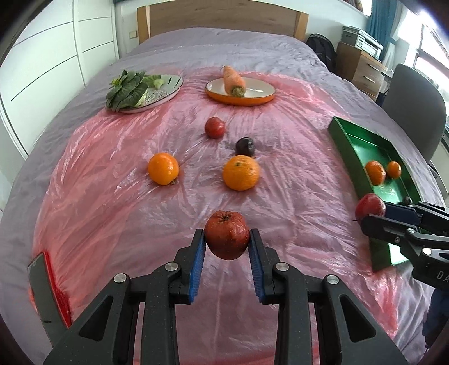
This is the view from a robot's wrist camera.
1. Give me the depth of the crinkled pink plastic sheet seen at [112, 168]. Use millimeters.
208 mm
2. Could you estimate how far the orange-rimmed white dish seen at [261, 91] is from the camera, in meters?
0.376 m
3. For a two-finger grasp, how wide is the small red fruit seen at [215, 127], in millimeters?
33 mm
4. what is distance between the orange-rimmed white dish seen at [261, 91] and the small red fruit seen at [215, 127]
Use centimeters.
22.3 cm
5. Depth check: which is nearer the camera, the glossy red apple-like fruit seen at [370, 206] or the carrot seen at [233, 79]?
The glossy red apple-like fruit
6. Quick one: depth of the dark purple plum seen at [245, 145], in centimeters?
23.7 cm
